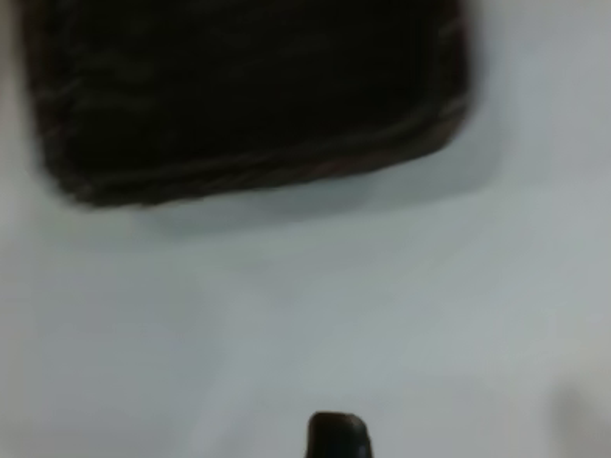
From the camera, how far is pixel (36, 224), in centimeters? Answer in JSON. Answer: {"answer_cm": 51.6}
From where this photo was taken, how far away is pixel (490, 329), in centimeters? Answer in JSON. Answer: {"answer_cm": 44.1}
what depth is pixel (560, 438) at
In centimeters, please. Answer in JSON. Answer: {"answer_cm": 43.0}
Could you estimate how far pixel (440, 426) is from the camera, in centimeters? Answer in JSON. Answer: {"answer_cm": 44.4}
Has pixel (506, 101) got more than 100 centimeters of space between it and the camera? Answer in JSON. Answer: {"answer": false}
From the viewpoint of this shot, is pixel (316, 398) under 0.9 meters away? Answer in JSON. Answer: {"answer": true}
